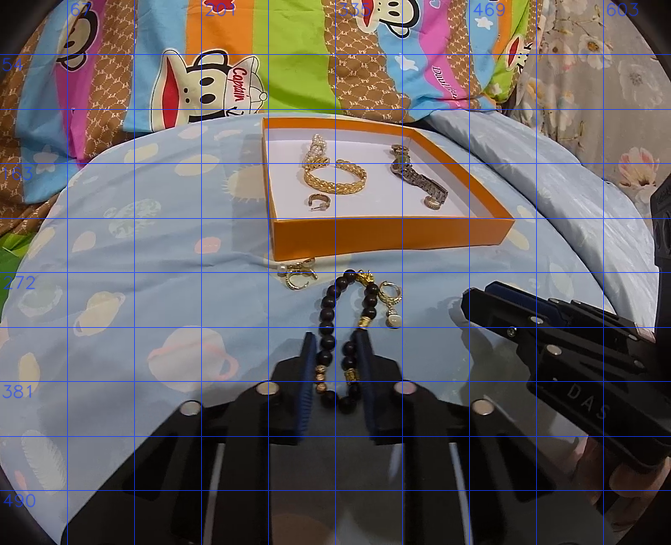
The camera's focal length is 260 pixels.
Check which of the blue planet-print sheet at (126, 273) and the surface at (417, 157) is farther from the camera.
surface at (417, 157)
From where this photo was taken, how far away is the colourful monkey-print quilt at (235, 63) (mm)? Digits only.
326
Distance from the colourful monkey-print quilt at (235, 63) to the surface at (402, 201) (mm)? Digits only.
407
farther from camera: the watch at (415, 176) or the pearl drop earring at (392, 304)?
watch
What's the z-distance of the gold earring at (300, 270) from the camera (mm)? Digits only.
157
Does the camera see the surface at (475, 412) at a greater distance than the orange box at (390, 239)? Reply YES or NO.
NO.
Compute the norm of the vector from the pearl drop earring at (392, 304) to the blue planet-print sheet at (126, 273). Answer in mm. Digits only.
177
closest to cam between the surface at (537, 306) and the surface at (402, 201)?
surface at (537, 306)
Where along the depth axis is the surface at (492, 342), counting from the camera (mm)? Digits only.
140
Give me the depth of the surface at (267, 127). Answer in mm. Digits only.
265
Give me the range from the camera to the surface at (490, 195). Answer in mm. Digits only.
214
